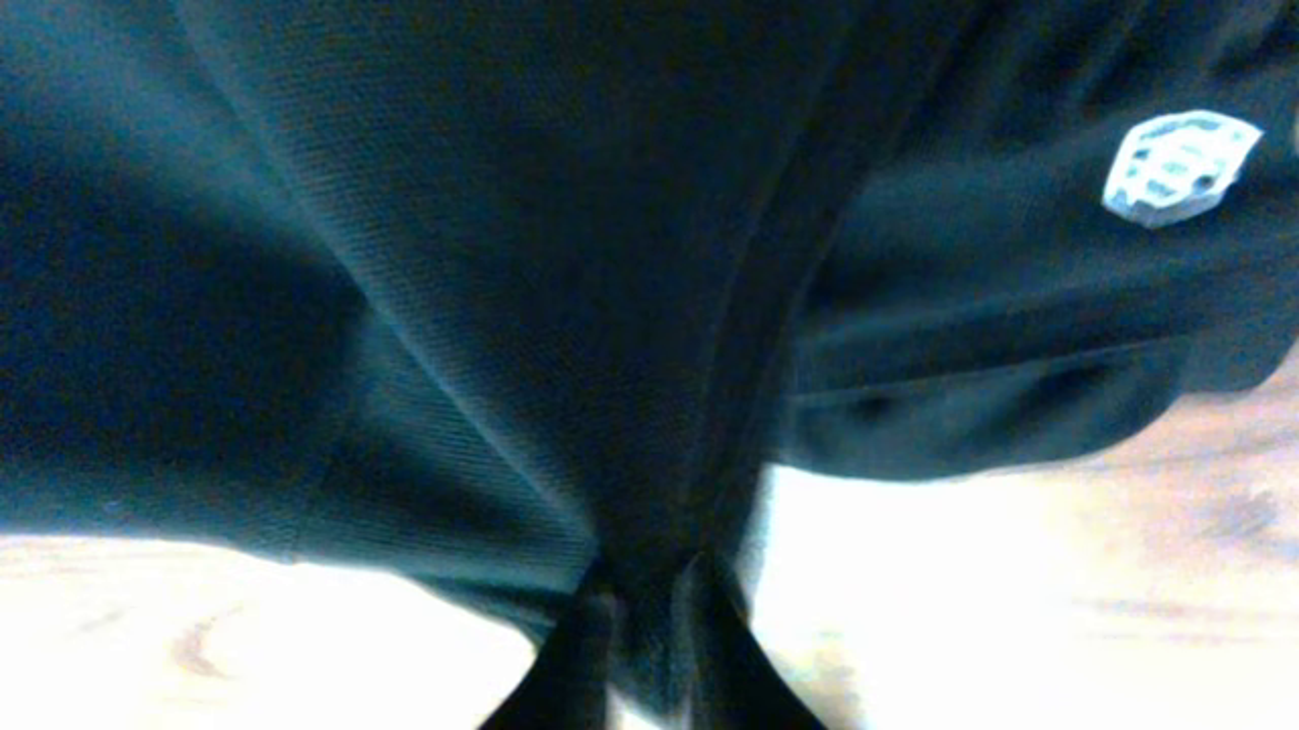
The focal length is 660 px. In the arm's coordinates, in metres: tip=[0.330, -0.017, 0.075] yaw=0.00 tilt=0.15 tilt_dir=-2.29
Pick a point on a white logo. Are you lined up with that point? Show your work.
White logo: pixel (1184, 151)
Spot straight below the gripper: (680, 321)
Gap right in the image ≈ 0.101 m
Gap up in the image ≈ 0.047 m
Image right, in the arm's axes = (cos(yaw), sin(yaw)) = (cos(0.00), sin(0.00)) = (1.000, 0.000)
Image up, in the arm's axes = (-sin(yaw), cos(yaw)) = (0.000, 1.000)
Move = gap right * image right + gap up * image up = 0.101 * (1.000, 0.000) + 0.047 * (0.000, 1.000) = (0.101, 0.047) m
Target = tip + move = (0.330, -0.017) + (0.101, 0.047) = (0.431, 0.030) m
Length of the move = sqrt(0.101^2 + 0.047^2) = 0.111 m
Lined up (within 0.02 m)? 0.111 >= 0.02, so no
